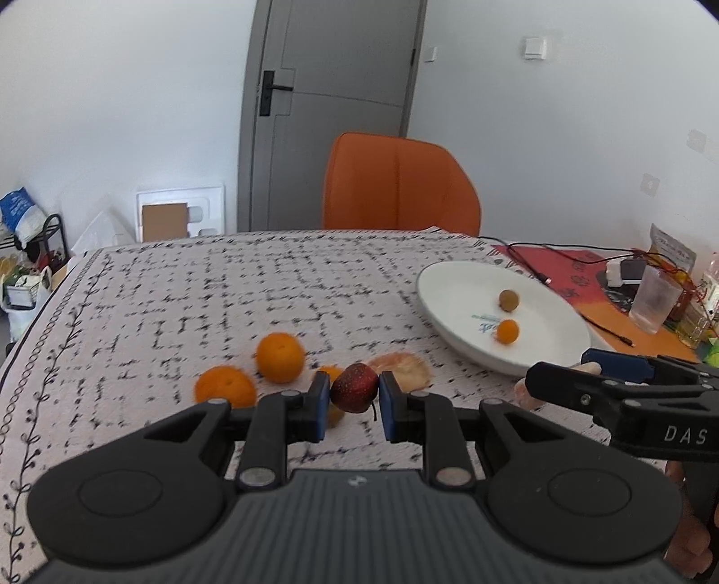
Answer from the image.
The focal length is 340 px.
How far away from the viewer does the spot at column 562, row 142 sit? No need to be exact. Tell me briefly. Estimated at 84cm.
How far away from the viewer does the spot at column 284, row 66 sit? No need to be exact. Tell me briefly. Estimated at 129cm.
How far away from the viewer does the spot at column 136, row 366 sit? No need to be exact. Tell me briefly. Estimated at 23cm.
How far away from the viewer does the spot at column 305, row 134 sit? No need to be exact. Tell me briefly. Estimated at 151cm.
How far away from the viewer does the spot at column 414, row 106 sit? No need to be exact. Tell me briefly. Estimated at 158cm.
